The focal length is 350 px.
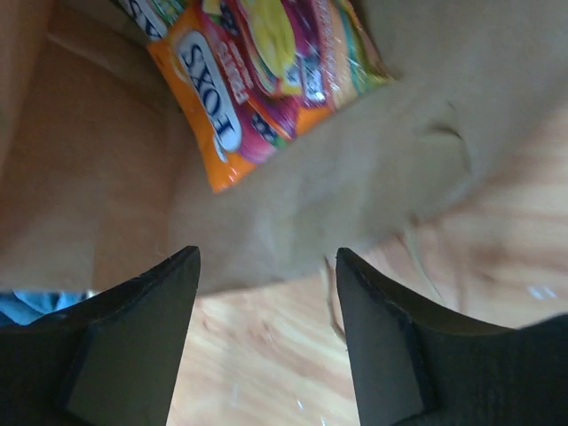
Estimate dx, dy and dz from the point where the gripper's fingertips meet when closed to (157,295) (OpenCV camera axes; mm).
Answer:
(-29, 5, -51)

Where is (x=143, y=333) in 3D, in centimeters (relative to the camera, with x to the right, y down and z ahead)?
(-3.6, 3.2, 8.9)

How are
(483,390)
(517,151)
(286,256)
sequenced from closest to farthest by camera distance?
(483,390)
(517,151)
(286,256)

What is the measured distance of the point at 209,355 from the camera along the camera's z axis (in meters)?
0.31

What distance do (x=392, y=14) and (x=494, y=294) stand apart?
0.550 ft

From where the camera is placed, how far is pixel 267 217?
0.852 ft

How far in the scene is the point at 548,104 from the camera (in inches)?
6.17

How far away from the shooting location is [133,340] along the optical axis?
0.08 metres

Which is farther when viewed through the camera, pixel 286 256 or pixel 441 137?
pixel 286 256

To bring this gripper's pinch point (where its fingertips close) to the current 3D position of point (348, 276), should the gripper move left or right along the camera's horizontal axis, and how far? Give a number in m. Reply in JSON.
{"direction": "right", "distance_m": 0.030}

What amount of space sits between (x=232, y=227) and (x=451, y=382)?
0.746 ft

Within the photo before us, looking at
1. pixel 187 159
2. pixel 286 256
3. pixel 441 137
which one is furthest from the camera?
pixel 187 159

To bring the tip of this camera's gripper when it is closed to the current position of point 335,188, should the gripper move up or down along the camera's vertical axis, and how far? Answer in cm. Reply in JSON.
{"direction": "up", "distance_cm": 3.4}

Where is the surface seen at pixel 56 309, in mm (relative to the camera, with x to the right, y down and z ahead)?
(-259, 113, 392)

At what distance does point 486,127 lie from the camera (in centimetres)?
17.3

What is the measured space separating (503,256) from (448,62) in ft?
0.35

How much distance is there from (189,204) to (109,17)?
210 millimetres

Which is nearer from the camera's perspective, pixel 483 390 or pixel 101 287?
pixel 483 390

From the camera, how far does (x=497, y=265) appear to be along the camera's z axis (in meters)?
0.17

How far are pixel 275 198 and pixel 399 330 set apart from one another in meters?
0.19

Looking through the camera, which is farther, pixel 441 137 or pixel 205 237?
pixel 205 237

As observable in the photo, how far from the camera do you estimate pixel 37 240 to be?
19.9 centimetres

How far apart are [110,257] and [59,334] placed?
0.19m

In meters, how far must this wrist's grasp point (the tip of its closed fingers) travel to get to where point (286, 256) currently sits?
0.10

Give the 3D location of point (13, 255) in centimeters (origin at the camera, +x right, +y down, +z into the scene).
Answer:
(-14.7, 2.4, 18.8)

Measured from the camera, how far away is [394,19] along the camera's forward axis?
0.20 metres

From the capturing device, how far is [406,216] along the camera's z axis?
7.80 inches
